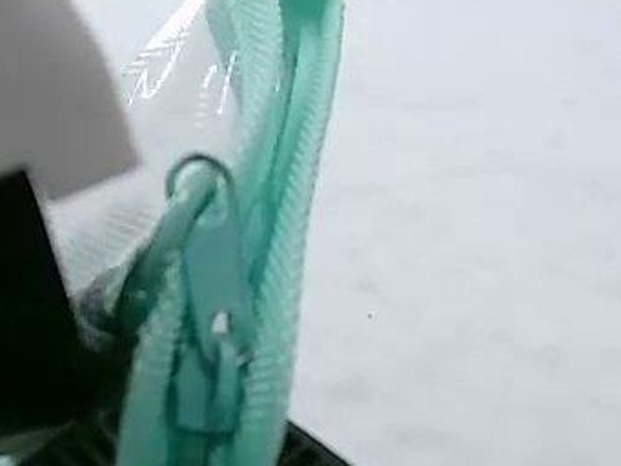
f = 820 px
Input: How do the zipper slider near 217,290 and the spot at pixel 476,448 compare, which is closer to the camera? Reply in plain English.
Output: From the camera's viewpoint, the closer of the zipper slider near 217,290 and the spot at pixel 476,448 is the zipper slider near 217,290.
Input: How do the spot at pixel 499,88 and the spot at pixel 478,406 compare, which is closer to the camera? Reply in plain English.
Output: From the camera's viewpoint, the closer of the spot at pixel 499,88 and the spot at pixel 478,406 is the spot at pixel 478,406.
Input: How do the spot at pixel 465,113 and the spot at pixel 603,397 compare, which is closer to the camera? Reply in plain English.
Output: From the camera's viewpoint, the closer of the spot at pixel 465,113 and the spot at pixel 603,397 is the spot at pixel 603,397.
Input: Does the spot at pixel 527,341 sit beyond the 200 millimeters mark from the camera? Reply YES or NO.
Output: YES
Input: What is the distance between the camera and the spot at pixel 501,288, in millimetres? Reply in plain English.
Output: Measured from the camera, the spot at pixel 501,288 is 252 millimeters away.
